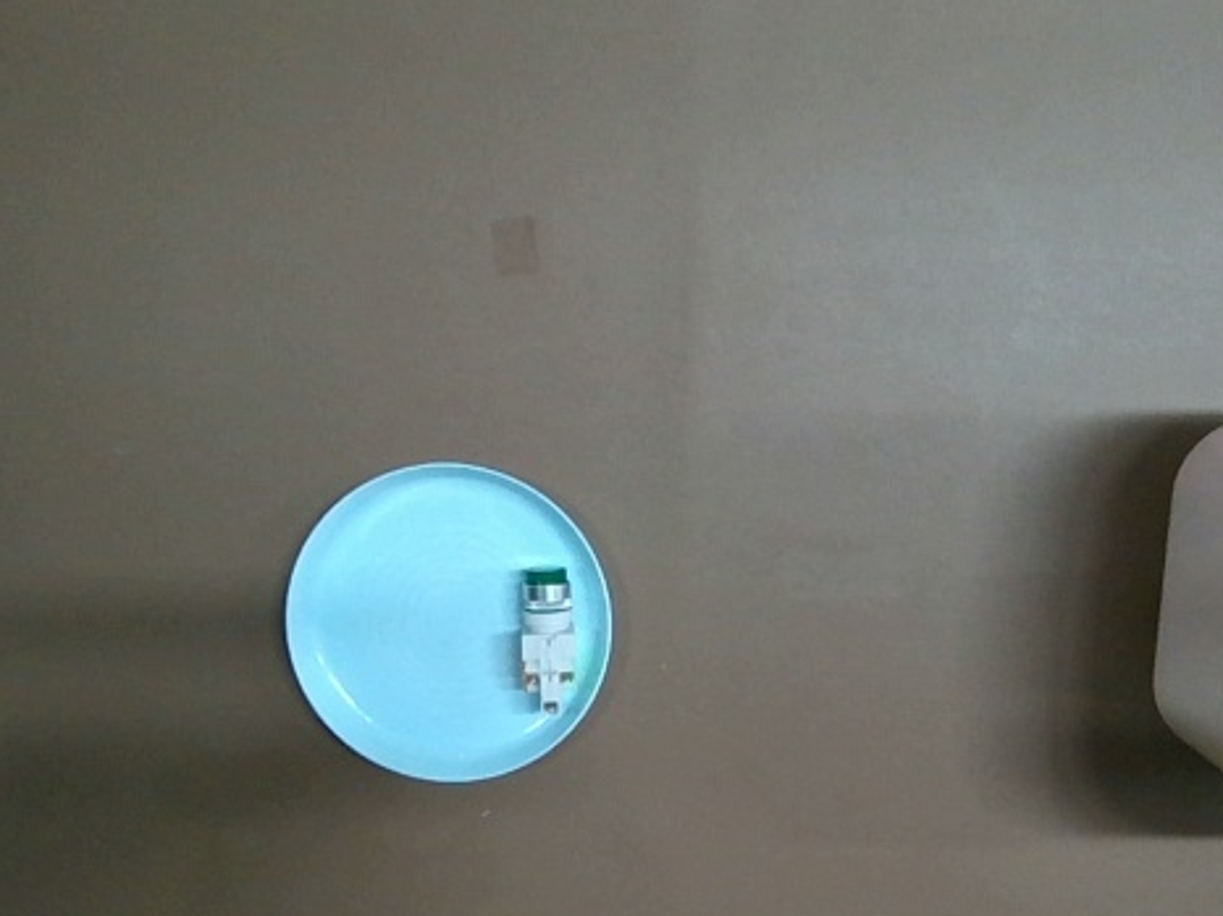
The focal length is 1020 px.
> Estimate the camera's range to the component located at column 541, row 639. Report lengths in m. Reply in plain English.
From the lens, the component located at column 541, row 639 is about 0.564 m away.
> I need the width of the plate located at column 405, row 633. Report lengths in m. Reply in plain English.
The plate located at column 405, row 633 is approximately 0.187 m in width.
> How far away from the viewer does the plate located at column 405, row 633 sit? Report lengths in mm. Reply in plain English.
The depth of the plate located at column 405, row 633 is 591 mm.
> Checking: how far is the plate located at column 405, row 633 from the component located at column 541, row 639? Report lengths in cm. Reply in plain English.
Measured in 3D, the distance from the plate located at column 405, row 633 to the component located at column 541, row 639 is 8.6 cm.
